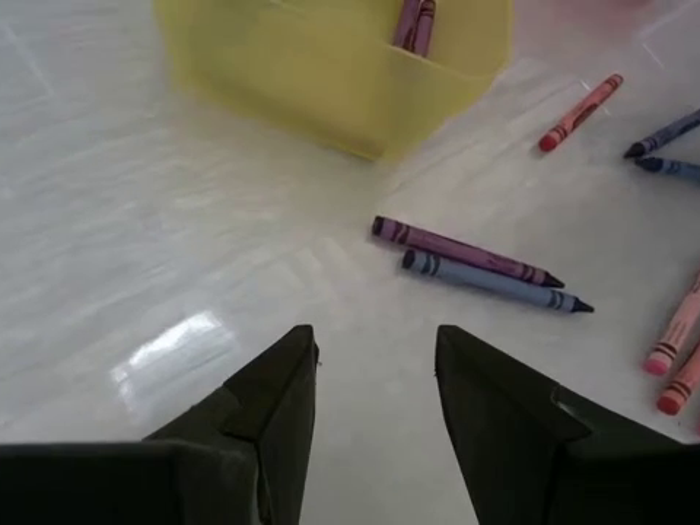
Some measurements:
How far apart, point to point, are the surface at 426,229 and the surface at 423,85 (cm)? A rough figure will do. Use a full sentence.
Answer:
The actual distance between the surface at 426,229 and the surface at 423,85 is close to 6 cm.
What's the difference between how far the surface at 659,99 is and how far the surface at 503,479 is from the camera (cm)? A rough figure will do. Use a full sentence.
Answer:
How much farther the surface at 659,99 is than the surface at 503,479 from the camera: 22 cm.
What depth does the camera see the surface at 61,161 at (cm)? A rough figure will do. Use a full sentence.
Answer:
Along the camera's viewing axis, the surface at 61,161 is 17 cm out.
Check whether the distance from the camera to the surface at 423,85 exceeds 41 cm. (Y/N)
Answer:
N.
